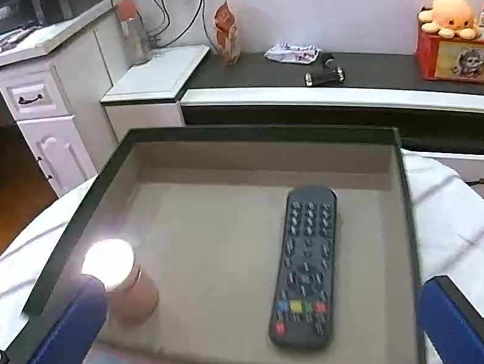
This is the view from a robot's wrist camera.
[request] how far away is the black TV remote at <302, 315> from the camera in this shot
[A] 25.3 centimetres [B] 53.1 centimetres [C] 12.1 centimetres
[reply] [A] 25.3 centimetres
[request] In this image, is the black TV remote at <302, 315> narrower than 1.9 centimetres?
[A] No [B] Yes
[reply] [A] No
